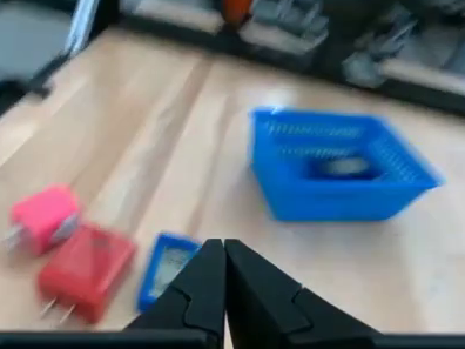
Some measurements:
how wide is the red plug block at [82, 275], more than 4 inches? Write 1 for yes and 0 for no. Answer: 0
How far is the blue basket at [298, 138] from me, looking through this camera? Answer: 15.7 inches.
